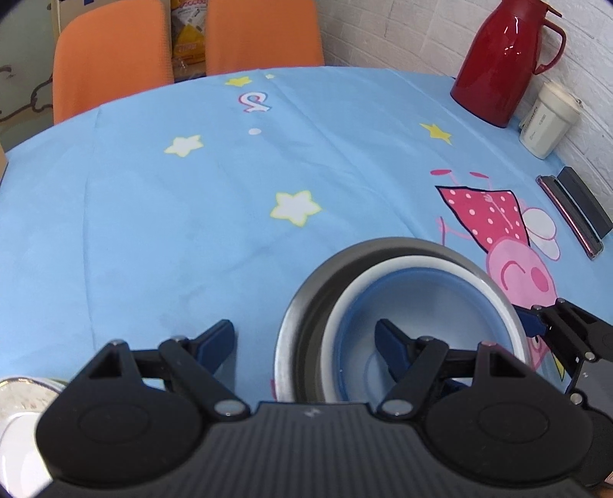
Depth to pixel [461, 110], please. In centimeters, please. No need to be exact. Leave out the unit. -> 42
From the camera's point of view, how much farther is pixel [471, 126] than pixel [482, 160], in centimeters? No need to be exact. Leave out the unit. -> 6
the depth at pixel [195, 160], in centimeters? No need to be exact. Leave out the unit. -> 23
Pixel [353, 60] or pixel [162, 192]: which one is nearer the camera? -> pixel [162, 192]
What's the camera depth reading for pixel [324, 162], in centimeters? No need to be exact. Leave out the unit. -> 25
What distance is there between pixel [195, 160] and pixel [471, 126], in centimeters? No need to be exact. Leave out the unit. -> 41
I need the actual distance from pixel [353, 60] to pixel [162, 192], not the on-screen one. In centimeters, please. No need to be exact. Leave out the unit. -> 91
